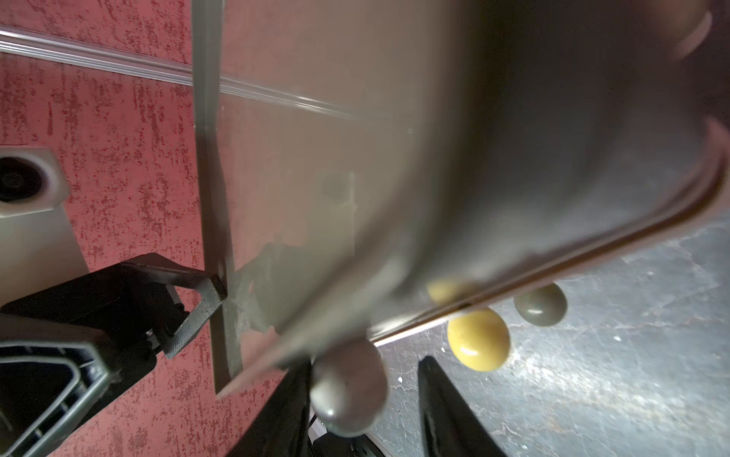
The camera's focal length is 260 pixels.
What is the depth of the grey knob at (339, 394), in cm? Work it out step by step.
True span ≈ 2.6 cm
Edge pixels: (312, 407), (386, 373)
Apparent span = sqrt((386 - 312)^2 + (407 - 373)^2) = 81 px
Distance = focal length * true span / apparent span = 260 * 2.6 / 81 = 8.3 cm
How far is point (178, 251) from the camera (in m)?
0.62
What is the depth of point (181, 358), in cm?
60.3
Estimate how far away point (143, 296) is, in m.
0.17
